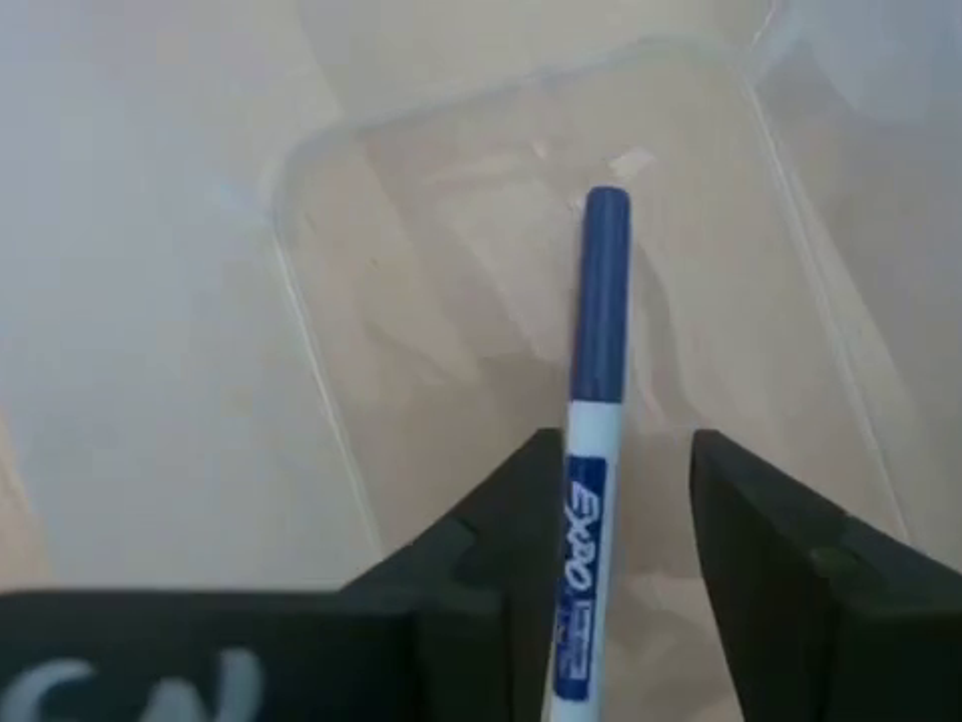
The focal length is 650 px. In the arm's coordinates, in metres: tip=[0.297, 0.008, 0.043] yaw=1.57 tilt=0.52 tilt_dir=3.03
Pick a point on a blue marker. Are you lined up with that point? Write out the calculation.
Blue marker: pixel (594, 434)
Where the gripper would land: (609, 471)
Offset right in the image ≈ -0.003 m
Offset up in the image ≈ 0.008 m
Image right, in the arm's axes = (cos(yaw), sin(yaw)) = (cos(1.57), sin(1.57)) = (0.001, 1.000)
Image up, in the arm's axes = (-sin(yaw), cos(yaw)) = (-1.000, 0.001)
Move = offset right × image right + offset up × image up = -0.003 × (0.001, 1.000) + 0.008 × (-1.000, 0.001) = (-0.008, -0.003) m
Target = tip + move = (0.297, 0.008) + (-0.008, -0.003) = (0.289, 0.005) m
Length of the move = √((-0.008)² + (-0.003)²) = 0.009 m
Lined up (within 0.02 m)? 0.009 < 0.02, so yes
